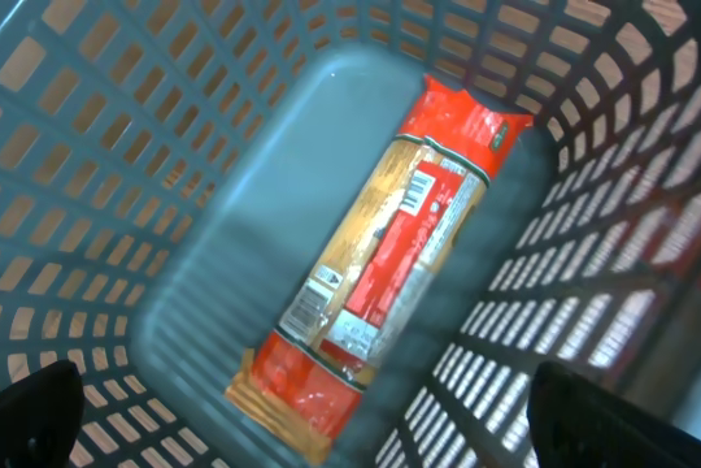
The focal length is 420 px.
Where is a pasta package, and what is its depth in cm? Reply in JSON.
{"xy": [301, 381], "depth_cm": 31.0}
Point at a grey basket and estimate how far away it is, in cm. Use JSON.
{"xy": [134, 142], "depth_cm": 27.7}
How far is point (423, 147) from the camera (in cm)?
31.9
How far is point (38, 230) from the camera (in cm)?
25.4
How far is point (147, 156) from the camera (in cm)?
29.3
